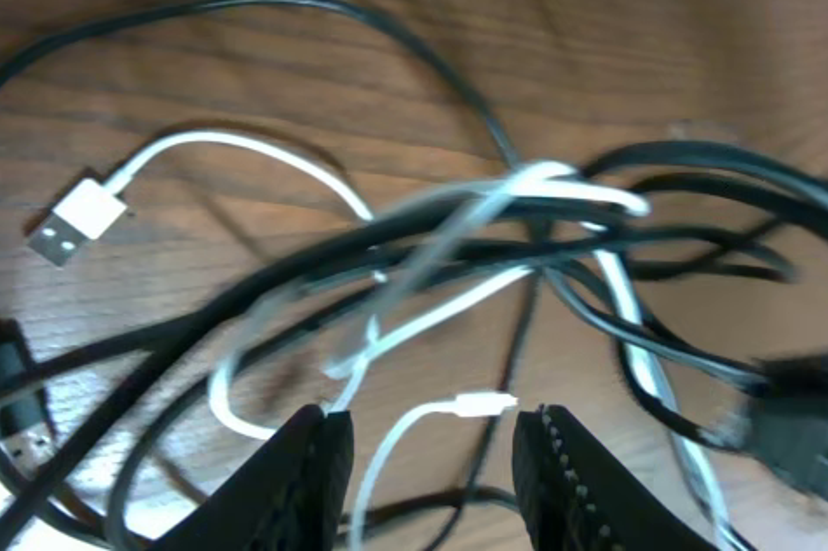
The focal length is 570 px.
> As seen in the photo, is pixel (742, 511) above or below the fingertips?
below
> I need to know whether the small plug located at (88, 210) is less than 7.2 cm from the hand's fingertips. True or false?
false
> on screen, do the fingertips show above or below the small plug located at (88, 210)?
below
